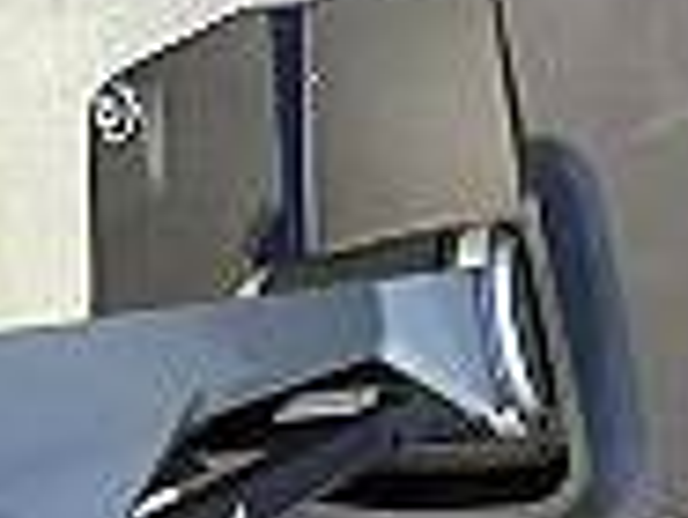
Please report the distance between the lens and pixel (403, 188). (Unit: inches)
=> 19.9
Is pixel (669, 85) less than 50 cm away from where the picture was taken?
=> yes
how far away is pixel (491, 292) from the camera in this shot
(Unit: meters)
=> 0.342
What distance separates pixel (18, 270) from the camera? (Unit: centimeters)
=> 111.7
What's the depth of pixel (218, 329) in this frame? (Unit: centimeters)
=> 19.7
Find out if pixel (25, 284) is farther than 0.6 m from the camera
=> yes
